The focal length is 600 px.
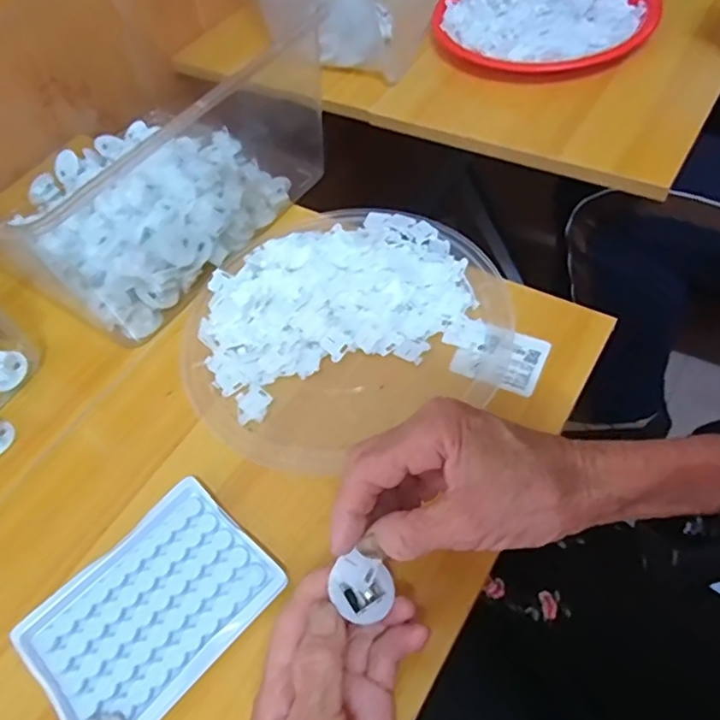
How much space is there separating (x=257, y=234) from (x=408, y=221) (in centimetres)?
13.1

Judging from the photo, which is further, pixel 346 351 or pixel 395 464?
pixel 346 351

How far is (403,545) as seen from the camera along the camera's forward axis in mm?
268

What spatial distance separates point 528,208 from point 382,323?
44.1cm

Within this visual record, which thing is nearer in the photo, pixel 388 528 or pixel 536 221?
pixel 388 528

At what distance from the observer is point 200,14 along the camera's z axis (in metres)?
0.71

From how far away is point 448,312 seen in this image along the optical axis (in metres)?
0.43

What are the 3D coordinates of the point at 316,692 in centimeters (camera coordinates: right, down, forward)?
(-1.8, 14.0, 25.2)

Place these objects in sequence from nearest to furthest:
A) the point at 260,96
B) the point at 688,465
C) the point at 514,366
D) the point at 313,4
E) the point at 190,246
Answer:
the point at 688,465, the point at 514,366, the point at 190,246, the point at 313,4, the point at 260,96

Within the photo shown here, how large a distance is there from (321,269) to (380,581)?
24.3 centimetres

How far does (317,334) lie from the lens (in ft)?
1.41

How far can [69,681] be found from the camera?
1.043 feet

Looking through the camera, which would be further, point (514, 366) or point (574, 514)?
point (514, 366)

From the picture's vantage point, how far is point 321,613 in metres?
0.28

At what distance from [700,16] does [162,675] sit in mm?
734

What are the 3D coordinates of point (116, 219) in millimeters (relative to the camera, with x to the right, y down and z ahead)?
(-187, -108, 460)

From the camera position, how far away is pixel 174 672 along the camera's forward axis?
31.8 cm

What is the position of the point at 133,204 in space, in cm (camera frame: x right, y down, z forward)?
(-17.0, -11.7, 45.0)

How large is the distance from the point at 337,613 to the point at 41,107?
0.59 metres

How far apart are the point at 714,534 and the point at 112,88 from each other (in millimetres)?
693

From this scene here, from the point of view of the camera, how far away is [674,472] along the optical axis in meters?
0.25

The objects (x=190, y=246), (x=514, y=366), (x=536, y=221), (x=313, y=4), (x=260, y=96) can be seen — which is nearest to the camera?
(x=514, y=366)

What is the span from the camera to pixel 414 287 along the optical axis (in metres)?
0.45
